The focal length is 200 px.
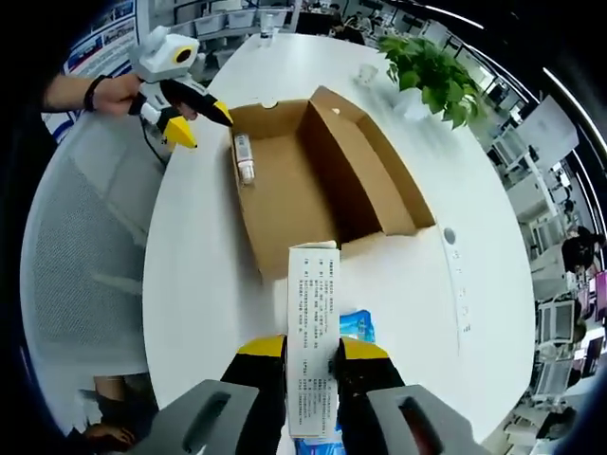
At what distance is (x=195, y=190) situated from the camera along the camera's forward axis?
30.1 cm

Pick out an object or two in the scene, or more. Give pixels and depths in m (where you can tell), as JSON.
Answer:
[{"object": "box", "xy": [285, 194], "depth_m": 0.326}, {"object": "small white bottle", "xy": [244, 157], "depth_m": 0.307}, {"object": "carton", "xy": [313, 313], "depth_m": 0.098}, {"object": "blue packet", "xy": [358, 327], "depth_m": 0.245}, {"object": "grey mesh chair", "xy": [81, 275]}]

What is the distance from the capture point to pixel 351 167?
0.265 m

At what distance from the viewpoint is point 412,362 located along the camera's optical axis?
0.269 metres

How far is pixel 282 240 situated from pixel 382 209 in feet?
0.505

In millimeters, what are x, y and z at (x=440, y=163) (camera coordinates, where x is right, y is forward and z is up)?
(376, 470, 235)

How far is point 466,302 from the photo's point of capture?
330 mm

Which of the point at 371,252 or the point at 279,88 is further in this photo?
the point at 279,88

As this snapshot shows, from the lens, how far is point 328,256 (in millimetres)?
107

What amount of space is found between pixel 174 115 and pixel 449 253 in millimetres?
530

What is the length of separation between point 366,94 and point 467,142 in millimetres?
513

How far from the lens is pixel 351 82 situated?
54.9cm

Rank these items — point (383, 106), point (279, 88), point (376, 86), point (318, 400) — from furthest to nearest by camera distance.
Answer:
1. point (376, 86)
2. point (383, 106)
3. point (279, 88)
4. point (318, 400)

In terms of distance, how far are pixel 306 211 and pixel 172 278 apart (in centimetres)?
24.0

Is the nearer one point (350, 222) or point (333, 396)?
point (333, 396)

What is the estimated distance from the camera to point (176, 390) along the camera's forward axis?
186mm

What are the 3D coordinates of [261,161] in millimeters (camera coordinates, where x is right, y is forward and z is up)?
(-95, 342, 151)

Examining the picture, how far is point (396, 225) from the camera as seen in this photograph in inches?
10.93
